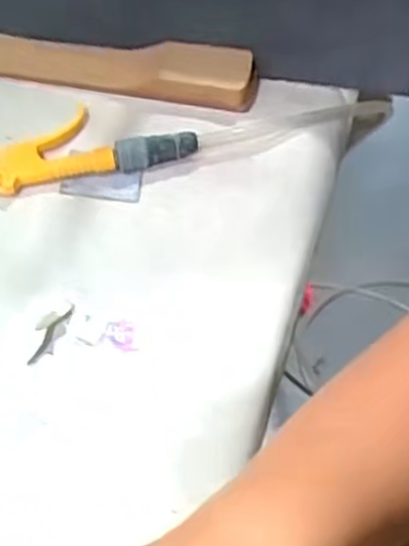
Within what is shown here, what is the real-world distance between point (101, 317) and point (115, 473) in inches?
5.35

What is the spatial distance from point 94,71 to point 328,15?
0.22m

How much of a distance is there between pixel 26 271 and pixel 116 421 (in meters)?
0.16

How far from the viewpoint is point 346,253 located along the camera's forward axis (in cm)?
152.1

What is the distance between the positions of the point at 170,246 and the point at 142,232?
0.03 meters

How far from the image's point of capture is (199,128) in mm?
727

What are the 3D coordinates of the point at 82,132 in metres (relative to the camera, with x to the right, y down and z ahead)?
(-0.115, -0.131, 0.716)

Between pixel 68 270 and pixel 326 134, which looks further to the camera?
pixel 326 134

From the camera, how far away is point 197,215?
0.66 metres

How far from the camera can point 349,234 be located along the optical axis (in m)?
1.51

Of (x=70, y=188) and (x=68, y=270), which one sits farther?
(x=70, y=188)

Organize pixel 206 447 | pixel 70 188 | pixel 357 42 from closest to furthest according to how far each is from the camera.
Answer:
pixel 206 447 → pixel 70 188 → pixel 357 42

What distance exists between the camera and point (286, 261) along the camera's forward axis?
0.65 meters

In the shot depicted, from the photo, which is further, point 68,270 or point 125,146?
point 125,146

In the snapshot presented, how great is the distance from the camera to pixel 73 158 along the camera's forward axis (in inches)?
26.82

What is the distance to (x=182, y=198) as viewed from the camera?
67.4 cm

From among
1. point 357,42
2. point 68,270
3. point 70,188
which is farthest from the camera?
point 357,42

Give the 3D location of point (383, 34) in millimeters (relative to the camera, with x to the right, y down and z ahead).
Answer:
(163, -217, 744)

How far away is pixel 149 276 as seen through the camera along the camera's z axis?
0.62 m

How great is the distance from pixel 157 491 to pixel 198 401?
77 millimetres

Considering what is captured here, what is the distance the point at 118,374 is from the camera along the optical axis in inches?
22.24

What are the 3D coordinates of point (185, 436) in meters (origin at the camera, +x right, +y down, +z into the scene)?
(-0.013, 0.117, 0.528)

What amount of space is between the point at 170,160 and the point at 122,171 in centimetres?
4.6
